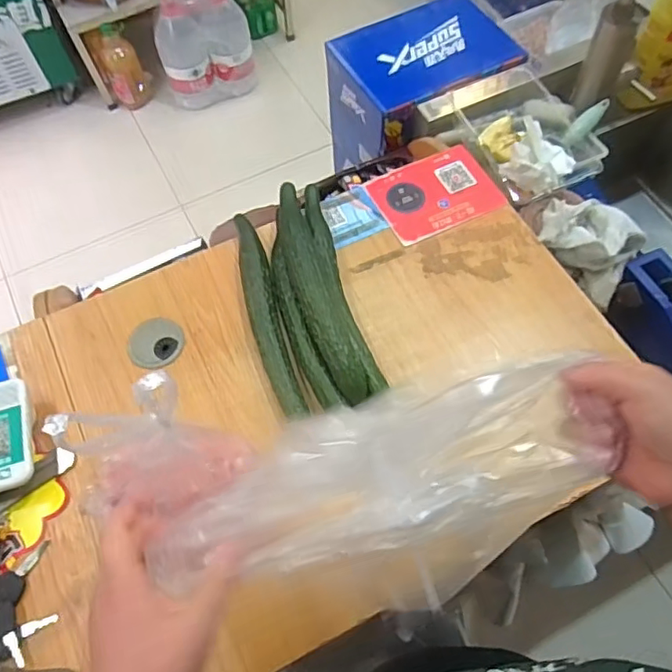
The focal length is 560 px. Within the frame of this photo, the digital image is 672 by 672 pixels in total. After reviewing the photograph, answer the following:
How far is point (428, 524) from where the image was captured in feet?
1.219

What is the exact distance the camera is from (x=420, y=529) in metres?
0.371

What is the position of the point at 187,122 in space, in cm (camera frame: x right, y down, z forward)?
(-53.7, -76.9, 208.1)

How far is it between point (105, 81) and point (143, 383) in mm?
1997

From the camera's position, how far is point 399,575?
1.260 ft

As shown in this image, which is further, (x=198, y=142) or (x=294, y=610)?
(x=198, y=142)

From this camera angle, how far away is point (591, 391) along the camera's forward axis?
381 mm

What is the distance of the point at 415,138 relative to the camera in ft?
2.934

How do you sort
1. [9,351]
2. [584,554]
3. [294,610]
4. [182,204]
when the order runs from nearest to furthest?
1. [294,610]
2. [9,351]
3. [584,554]
4. [182,204]

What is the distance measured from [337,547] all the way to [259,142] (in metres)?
1.760

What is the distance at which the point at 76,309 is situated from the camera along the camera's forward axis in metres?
0.686

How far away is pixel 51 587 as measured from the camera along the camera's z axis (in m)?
0.542

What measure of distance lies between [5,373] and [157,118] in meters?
1.694

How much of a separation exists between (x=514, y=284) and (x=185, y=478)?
44.9 cm

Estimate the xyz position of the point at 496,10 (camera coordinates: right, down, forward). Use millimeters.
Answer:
(554, -1115, 1976)

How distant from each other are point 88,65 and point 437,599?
213.5cm

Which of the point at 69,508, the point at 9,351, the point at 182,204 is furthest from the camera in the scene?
the point at 182,204

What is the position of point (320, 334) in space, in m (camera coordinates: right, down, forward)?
(-0.016, 0.000, 0.602)

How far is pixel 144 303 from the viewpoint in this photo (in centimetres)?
69.0

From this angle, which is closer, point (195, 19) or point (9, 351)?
point (9, 351)

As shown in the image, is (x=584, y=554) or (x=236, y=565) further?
(x=584, y=554)

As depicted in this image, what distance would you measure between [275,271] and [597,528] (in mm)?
550

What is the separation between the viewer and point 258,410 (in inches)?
24.42
